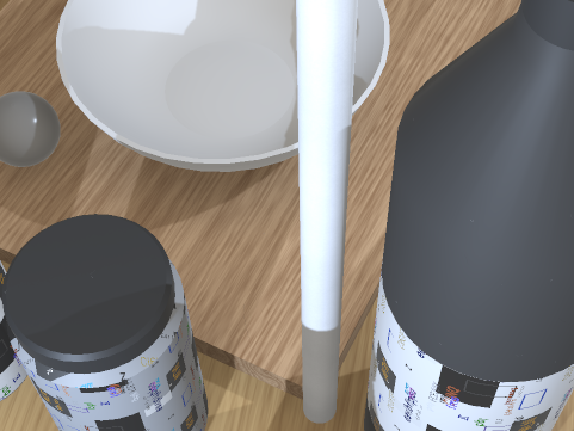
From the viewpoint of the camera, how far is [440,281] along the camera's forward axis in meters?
0.320

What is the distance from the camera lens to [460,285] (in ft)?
1.030

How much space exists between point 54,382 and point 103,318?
0.111ft

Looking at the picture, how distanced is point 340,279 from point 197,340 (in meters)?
0.149

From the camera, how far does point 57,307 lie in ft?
1.291

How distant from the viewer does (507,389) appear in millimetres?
363

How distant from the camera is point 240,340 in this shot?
1.711 ft

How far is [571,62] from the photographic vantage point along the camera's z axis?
0.259 metres

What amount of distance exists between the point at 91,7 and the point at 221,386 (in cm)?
23.8

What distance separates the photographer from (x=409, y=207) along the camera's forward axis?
12.27 inches

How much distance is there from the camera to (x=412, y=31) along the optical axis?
0.639m

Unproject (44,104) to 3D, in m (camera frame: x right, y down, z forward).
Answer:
(-0.136, -0.062, 0.566)

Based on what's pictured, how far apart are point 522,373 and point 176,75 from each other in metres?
0.336

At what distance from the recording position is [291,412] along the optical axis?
1.697 ft

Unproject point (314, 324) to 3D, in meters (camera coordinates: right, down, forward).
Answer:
(0.012, 0.046, 0.423)

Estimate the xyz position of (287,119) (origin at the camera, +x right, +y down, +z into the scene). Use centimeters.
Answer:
(0.0, -5.6, 59.5)
